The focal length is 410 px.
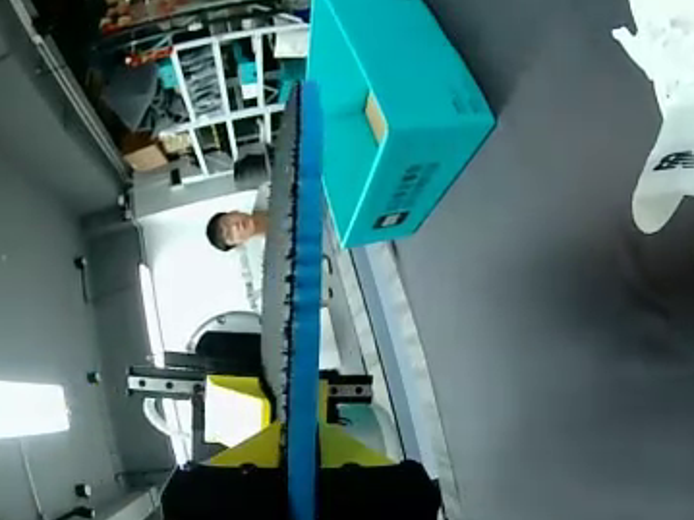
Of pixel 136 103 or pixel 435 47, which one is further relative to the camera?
pixel 136 103

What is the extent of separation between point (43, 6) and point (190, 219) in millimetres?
3176

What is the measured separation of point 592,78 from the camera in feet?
0.910

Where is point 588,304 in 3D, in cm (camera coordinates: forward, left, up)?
(35.2, -24.2, -4.1)

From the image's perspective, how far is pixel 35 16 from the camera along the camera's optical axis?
86.57 inches

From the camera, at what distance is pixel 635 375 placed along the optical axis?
0.294 metres

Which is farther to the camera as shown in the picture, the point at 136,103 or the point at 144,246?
the point at 144,246

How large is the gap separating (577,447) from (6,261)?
13.502 feet

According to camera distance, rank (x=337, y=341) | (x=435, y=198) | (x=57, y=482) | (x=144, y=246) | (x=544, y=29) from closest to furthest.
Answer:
(x=544, y=29) → (x=435, y=198) → (x=337, y=341) → (x=57, y=482) → (x=144, y=246)

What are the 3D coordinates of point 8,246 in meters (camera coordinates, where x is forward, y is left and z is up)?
(2.811, 3.111, 0.161)

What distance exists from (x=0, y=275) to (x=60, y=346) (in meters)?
1.183

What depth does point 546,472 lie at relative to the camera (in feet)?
1.450

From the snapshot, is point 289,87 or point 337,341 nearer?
point 337,341

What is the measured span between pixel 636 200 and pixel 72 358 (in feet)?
16.029

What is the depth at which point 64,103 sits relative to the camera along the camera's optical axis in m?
3.174

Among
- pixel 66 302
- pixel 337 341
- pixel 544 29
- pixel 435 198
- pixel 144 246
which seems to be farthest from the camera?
pixel 144 246

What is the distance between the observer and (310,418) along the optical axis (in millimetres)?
79

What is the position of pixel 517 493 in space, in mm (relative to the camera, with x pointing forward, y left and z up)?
(520, -276, -358)

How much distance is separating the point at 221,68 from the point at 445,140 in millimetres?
3407

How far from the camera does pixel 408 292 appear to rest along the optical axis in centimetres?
85.6

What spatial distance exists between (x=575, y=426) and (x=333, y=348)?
1688 millimetres

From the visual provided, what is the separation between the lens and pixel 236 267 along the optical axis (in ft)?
15.426

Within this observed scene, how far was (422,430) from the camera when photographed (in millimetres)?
1092
